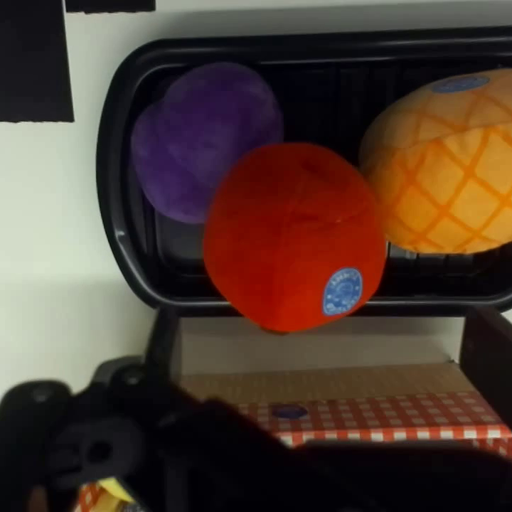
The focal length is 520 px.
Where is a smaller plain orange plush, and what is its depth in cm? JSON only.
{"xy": [292, 235], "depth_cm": 19.9}
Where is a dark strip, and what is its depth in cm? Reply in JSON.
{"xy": [20, 25], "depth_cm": 29.6}
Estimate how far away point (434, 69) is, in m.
0.27
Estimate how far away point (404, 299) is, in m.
0.30
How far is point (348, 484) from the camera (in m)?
0.08
